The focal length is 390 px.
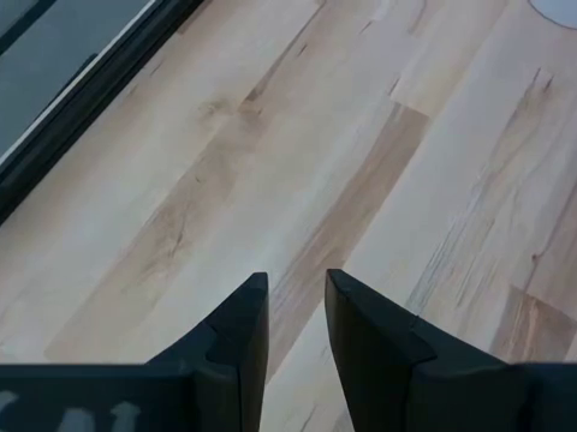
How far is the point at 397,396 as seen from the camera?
0.209 ft

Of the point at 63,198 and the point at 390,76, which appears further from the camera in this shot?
the point at 390,76

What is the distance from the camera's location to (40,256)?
0.265 m

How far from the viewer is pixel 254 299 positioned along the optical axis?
0.085 m

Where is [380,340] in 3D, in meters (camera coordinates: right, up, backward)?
(0.016, -0.022, -0.069)

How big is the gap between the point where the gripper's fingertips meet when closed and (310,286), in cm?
14.5

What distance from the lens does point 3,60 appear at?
1.488m

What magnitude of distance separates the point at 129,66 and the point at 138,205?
12.6 cm

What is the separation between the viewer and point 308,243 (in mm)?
263

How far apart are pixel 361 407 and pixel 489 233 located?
0.216 meters

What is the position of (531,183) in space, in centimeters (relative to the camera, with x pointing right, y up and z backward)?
(16.2, 2.2, -27.3)

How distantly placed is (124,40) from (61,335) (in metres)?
0.238

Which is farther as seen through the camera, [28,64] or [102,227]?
[28,64]

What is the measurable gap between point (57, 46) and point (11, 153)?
1.564m

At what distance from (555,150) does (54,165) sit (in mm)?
367

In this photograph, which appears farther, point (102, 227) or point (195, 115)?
point (195, 115)

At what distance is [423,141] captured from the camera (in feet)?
0.944

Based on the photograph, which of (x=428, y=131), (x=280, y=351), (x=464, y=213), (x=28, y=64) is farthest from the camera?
(x=28, y=64)

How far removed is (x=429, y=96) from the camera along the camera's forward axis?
301 mm

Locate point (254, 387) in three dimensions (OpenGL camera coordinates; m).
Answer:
(-0.006, -0.032, -0.071)

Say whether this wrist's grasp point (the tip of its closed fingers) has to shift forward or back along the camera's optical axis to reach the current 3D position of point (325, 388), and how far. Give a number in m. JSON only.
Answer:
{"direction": "forward", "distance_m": 0.120}

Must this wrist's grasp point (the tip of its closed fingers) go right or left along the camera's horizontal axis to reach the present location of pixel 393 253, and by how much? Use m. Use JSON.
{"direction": "right", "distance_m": 0.066}

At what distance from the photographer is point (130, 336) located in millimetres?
243

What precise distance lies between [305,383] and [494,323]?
0.388 ft

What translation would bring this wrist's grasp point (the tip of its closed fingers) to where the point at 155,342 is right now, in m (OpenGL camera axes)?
(-0.087, -0.061, -0.132)

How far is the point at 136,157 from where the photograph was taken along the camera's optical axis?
291mm

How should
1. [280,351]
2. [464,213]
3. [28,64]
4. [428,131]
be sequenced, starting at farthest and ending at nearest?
[28,64] > [428,131] > [464,213] > [280,351]
